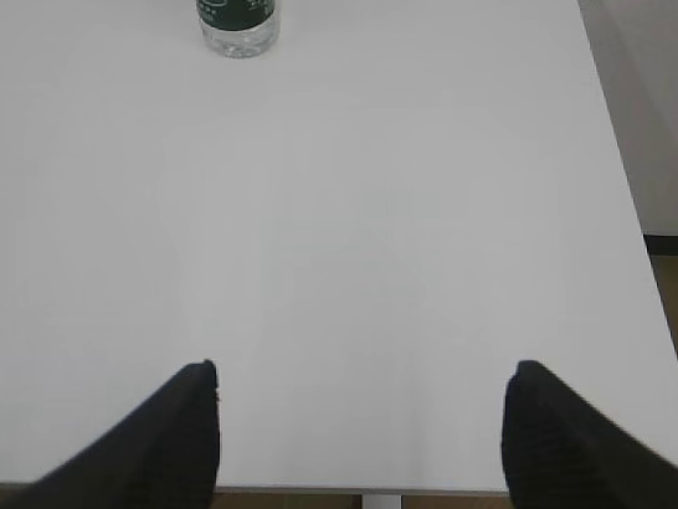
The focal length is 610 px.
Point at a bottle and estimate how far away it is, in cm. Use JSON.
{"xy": [239, 16], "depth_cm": 40.6}
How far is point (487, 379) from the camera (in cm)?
34.0
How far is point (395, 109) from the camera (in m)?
0.45
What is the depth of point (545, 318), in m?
0.36
